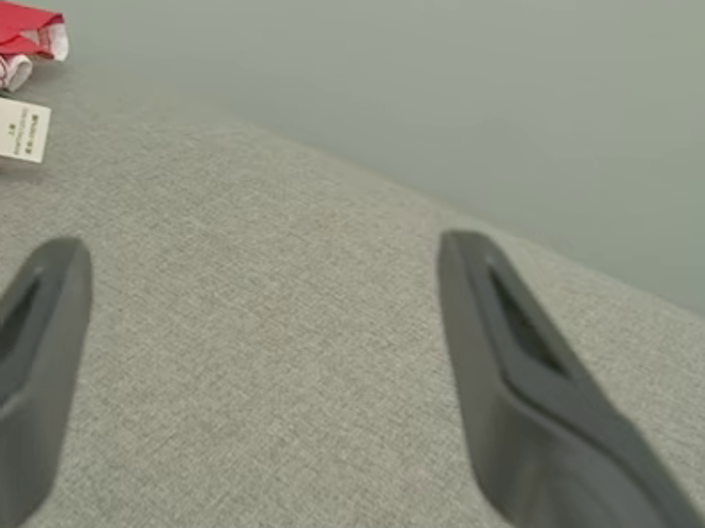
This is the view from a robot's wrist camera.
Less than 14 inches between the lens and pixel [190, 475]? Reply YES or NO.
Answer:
YES
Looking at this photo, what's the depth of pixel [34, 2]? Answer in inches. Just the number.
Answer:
35.2
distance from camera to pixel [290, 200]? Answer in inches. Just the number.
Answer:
16.5
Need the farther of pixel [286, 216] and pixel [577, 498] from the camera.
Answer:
pixel [286, 216]
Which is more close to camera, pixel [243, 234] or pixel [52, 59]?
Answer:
pixel [243, 234]
